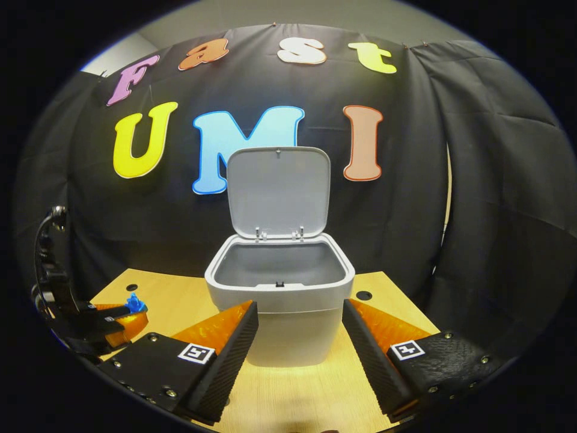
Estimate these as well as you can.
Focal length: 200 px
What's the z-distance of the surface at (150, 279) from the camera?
22 inches
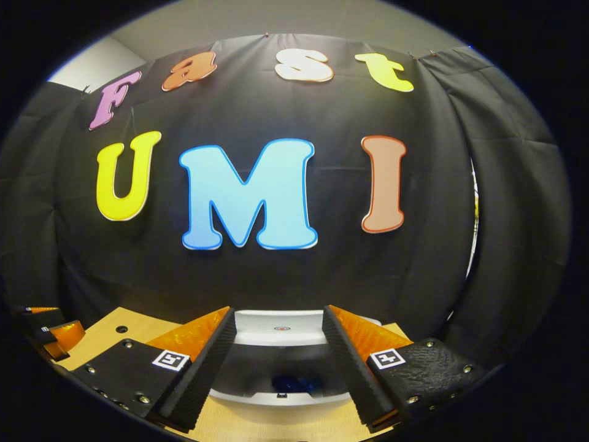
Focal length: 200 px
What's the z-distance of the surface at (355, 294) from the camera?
21 inches
